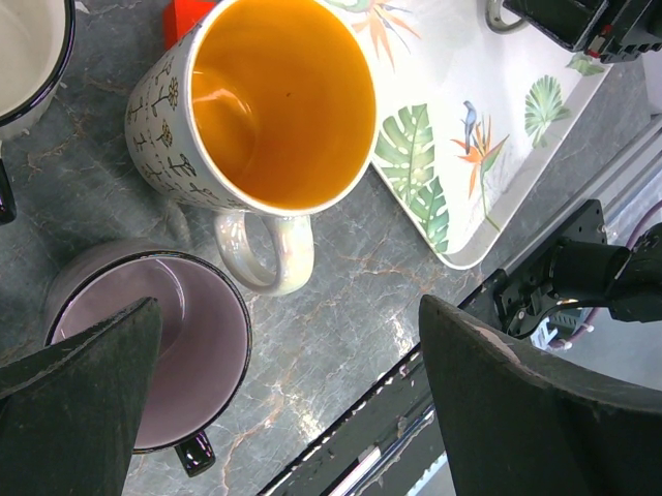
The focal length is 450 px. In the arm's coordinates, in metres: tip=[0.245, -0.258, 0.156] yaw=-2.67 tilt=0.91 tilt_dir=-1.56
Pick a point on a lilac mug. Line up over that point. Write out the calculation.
Lilac mug: pixel (211, 379)
Spot straight below the gripper: (220, 279)
Gap right in the picture ≈ 0.000 m
Gap up in the picture ≈ -0.051 m
Picture right, in the arm's axes = (cos(yaw), sin(yaw)) = (cos(-2.67), sin(-2.67)) = (-0.891, -0.454)
Picture up, in the arm's axes = (-sin(yaw), cos(yaw)) = (0.454, -0.891)
Move = gap right × picture right + gap up × picture up = 0.000 × (-0.891, -0.454) + (-0.051) × (0.454, -0.891) = (-0.023, 0.045) m
Goal = tip + move = (0.245, -0.258) + (-0.023, 0.045) = (0.222, -0.213) m
Length of the move = √((-0.023)² + 0.045²) = 0.051 m
Lined up already (within 0.02 m)? 0.051 ≥ 0.02, so no
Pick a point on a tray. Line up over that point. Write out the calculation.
Tray: pixel (485, 93)
Spot straight below the gripper: (220, 279)
Gap right in the picture ≈ 0.278 m
Gap up in the picture ≈ 0.132 m
Picture right, in the arm's axes = (cos(yaw), sin(yaw)) = (cos(-2.67), sin(-2.67)) = (-0.891, -0.454)
Picture up, in the arm's axes = (-sin(yaw), cos(yaw)) = (0.454, -0.891)
Move = gap right × picture right + gap up × picture up = 0.278 × (-0.891, -0.454) + 0.132 × (0.454, -0.891) = (-0.188, -0.244) m
Goal = tip + move = (0.245, -0.258) + (-0.188, -0.244) = (0.057, -0.502) m
Length of the move = √((-0.188)² + (-0.244)²) = 0.308 m
Lined up already (within 0.02 m)? 0.308 ≥ 0.02, so no
